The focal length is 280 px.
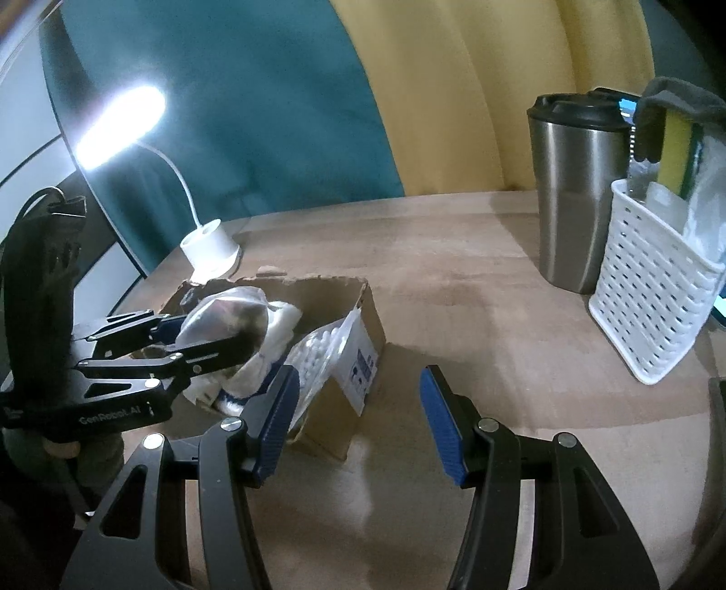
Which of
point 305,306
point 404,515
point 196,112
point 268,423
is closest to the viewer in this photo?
point 268,423

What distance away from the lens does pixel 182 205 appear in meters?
0.615

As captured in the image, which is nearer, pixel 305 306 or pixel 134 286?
pixel 305 306

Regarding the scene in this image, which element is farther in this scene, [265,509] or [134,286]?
[134,286]

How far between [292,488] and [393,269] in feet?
0.784

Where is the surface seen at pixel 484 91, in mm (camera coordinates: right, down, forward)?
(159, -256, 251)

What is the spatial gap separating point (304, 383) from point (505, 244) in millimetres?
257

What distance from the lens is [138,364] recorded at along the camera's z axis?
0.103 meters

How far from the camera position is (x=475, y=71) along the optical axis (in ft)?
0.760

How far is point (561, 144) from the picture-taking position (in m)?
0.132

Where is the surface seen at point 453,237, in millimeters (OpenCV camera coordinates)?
(117, -72, 317)

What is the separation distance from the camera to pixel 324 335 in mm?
170

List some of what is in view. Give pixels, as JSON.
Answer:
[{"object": "basket", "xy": [654, 295]}]

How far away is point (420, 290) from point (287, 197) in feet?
1.209

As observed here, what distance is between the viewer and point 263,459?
2.64 inches

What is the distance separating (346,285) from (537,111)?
0.200 meters

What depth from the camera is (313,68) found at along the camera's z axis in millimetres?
294

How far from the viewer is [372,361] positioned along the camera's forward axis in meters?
0.209
